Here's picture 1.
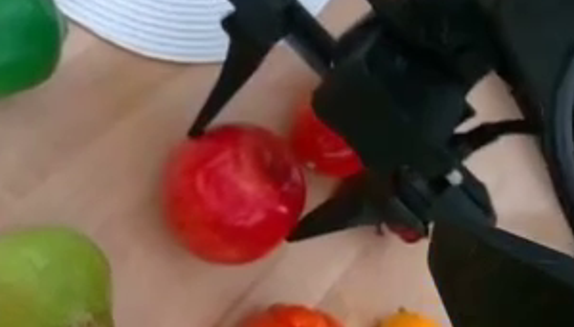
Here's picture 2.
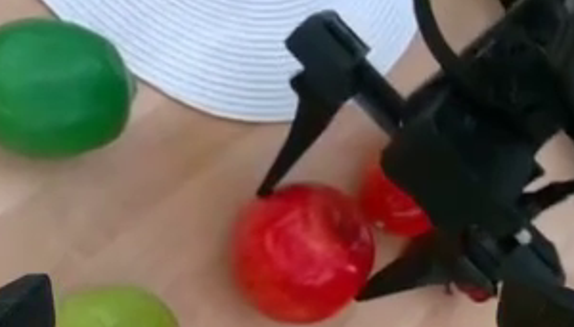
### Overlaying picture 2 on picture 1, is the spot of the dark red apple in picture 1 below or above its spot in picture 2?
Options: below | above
above

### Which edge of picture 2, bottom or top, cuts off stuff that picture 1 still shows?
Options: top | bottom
bottom

